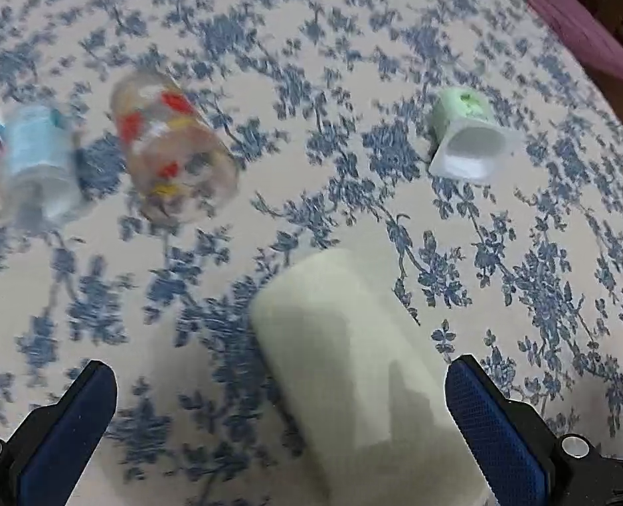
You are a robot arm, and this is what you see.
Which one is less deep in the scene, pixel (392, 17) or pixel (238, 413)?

Pixel (238, 413).

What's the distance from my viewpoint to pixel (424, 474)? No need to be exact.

16 cm.

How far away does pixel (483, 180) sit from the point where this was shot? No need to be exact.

33 cm.

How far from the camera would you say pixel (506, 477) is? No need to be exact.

8 cm.

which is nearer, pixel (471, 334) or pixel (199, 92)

Pixel (471, 334).

